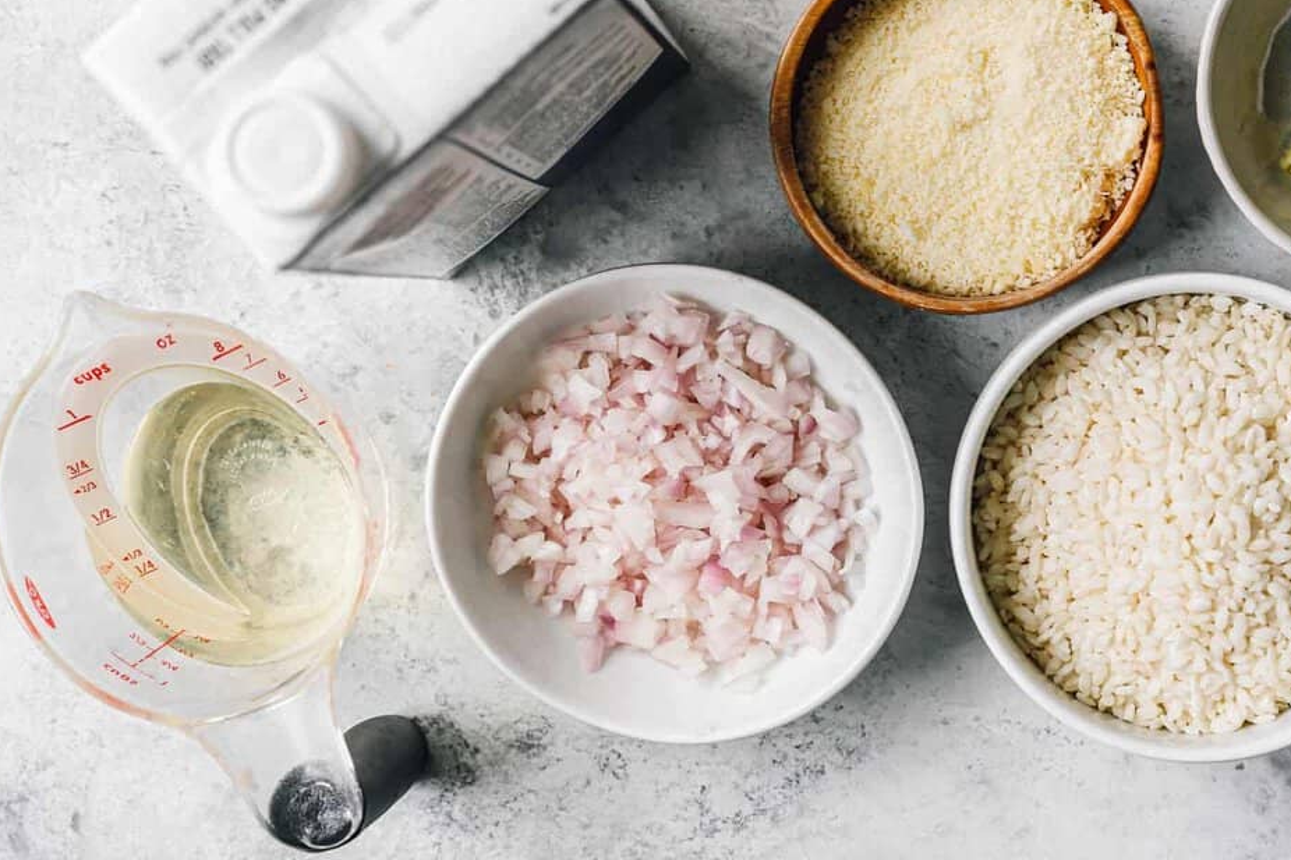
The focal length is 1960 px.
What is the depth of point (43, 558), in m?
0.499
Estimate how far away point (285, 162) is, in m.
0.405
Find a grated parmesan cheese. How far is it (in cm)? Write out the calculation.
Location: (971, 124)
Edge pixels: (830, 225), (1114, 21)
Apparent size = √((1114 − 830)² + (225 − 21)²) = 350 px
Real size ≈ 9.0 cm
Distance = focal length × real size ÷ apparent size = 1960 × 9.0 ÷ 350 = 50.4 cm
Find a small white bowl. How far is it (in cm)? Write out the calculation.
Location: (630, 672)
Edge pixels: (427, 467), (912, 581)
Apparent size = √((912 − 427)² + (581 − 467)²) = 498 px
Real size ≈ 13.1 cm
Distance = focal length × real size ÷ apparent size = 1960 × 13.1 ÷ 498 = 51.6 cm
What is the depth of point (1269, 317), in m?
0.512
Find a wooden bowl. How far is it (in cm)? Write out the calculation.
Location: (833, 18)
Edge pixels: (770, 141), (1150, 41)
Apparent size = √((1150 − 770)² + (141 − 41)²) = 393 px
Real size ≈ 10.2 cm
Distance = focal length × real size ÷ apparent size = 1960 × 10.2 ÷ 393 = 50.9 cm
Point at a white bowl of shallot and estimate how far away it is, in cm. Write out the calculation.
Location: (674, 502)
Edge pixels: (446, 406), (905, 600)
Apparent size = √((905 − 446)² + (600 − 406)²) = 498 px
Real size ≈ 13.1 cm
Distance = focal length × real size ÷ apparent size = 1960 × 13.1 ÷ 498 = 51.6 cm
